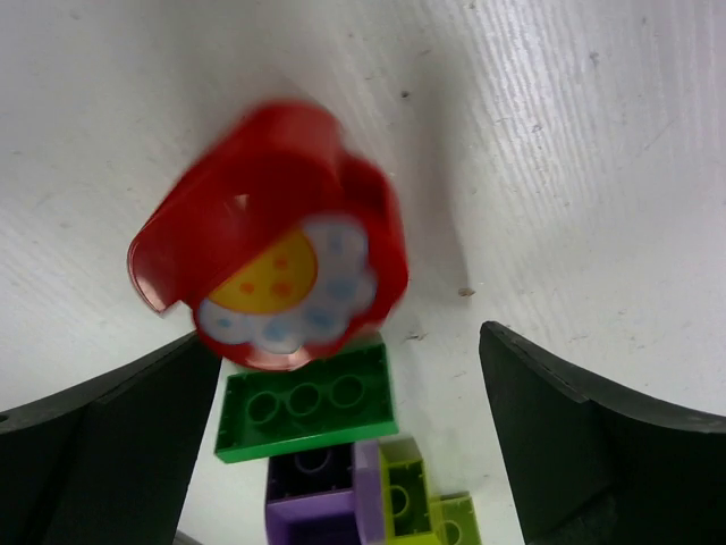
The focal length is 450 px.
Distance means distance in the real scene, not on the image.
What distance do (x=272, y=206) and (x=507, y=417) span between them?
0.08 metres

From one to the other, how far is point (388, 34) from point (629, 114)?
0.229 feet

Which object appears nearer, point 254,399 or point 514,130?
point 514,130

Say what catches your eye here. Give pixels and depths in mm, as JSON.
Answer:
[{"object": "white tabletop", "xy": [545, 136], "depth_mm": 126}, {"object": "purple brick", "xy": [312, 500], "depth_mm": 143}, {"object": "flat green three-stud brick", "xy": [305, 403], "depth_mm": 156}]

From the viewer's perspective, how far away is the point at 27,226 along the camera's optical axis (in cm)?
13.8

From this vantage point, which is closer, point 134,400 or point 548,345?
point 134,400

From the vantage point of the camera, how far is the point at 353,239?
100mm

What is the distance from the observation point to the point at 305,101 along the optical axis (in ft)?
0.39

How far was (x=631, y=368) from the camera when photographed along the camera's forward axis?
0.609 feet

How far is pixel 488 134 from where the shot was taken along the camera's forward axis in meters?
0.12

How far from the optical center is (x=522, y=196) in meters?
0.14

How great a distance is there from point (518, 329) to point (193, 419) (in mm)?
118

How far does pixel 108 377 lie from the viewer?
10.0 centimetres

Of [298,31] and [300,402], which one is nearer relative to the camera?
[298,31]

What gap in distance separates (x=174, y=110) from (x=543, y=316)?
140 mm

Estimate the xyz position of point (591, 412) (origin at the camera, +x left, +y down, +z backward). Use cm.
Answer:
(-3.9, 2.4, -7.6)

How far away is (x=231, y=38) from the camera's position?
0.11 m

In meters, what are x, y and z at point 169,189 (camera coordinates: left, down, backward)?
(0.058, -0.026, -0.132)
